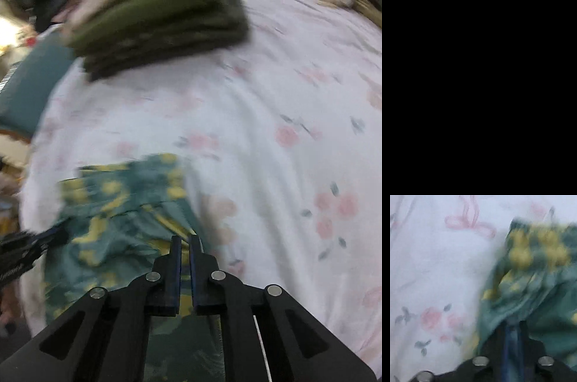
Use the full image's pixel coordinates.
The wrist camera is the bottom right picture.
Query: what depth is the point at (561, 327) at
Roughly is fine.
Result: Roughly 13 cm from the viewpoint.
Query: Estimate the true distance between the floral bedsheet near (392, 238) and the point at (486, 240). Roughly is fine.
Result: approx 10 cm
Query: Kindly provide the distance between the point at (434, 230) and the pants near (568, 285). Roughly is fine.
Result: 14 cm
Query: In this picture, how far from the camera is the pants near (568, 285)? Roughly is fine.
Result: About 14 cm from the camera.
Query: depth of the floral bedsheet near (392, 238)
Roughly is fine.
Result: Roughly 16 cm from the viewpoint.
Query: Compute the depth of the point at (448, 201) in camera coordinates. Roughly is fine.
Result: I'd say 18 cm.
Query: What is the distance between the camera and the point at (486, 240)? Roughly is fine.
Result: Estimated at 18 cm.
